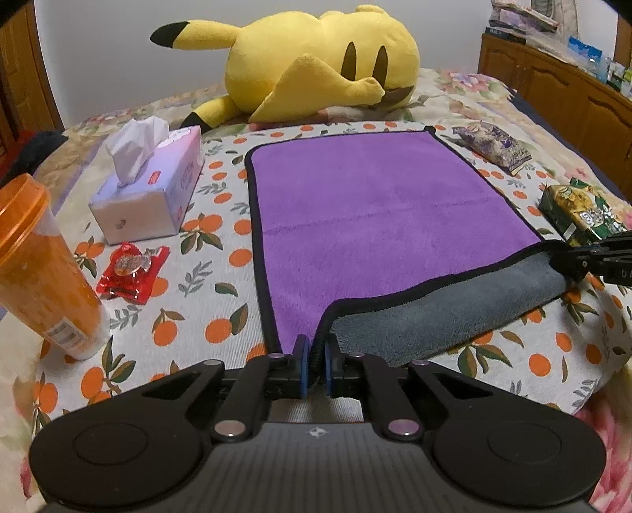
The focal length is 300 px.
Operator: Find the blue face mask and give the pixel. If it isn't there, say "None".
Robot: None
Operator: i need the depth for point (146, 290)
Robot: I'd estimate 0.216 meters.
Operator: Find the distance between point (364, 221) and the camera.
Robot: 0.265 meters from the camera.
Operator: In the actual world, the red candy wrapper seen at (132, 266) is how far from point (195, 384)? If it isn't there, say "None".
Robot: Close to 0.191 meters.
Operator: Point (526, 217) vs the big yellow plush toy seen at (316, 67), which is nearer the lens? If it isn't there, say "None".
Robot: Point (526, 217), it seems.
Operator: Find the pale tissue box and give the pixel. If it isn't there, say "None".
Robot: (150, 190)
